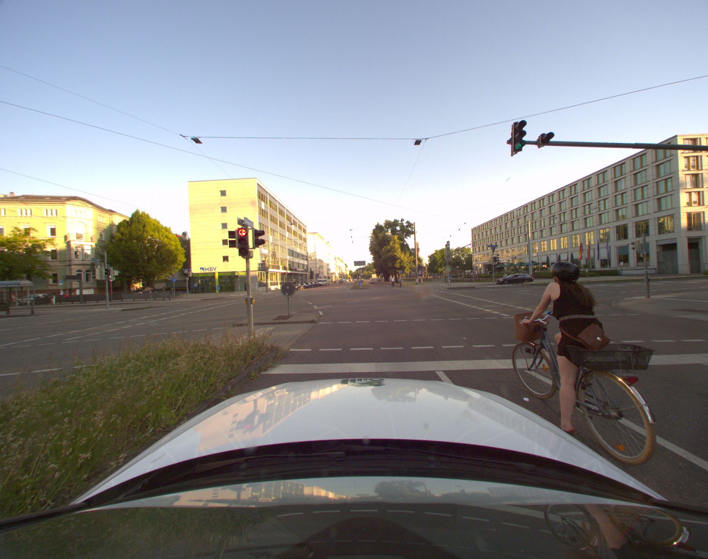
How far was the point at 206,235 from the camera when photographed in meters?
53.6

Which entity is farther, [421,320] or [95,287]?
[95,287]

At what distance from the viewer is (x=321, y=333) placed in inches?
302

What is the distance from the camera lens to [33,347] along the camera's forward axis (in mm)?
8557

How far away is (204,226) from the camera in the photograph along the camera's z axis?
53.6 meters

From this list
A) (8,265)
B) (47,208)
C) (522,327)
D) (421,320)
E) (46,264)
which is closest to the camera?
(522,327)

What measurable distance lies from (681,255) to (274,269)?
76.0 metres

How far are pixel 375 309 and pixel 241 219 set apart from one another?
7899 mm

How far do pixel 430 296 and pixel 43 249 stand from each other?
58.9 m

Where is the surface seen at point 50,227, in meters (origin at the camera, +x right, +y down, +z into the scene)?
(-50.83, -8.16, 43.69)

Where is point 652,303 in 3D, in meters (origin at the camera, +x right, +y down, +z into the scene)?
(13.90, 1.17, 12.54)

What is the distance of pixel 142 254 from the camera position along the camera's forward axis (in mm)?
44323

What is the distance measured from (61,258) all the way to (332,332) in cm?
6053

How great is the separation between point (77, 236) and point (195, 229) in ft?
67.6

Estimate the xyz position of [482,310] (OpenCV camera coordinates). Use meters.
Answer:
(5.60, 1.46, 12.02)

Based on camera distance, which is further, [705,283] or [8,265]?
[8,265]

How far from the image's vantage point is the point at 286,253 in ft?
243

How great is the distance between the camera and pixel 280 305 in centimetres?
1782

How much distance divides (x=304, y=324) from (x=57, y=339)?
915 cm

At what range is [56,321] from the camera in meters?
15.5

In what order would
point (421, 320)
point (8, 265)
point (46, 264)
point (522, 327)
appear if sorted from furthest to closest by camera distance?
point (46, 264), point (8, 265), point (421, 320), point (522, 327)

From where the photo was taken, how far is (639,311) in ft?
35.5
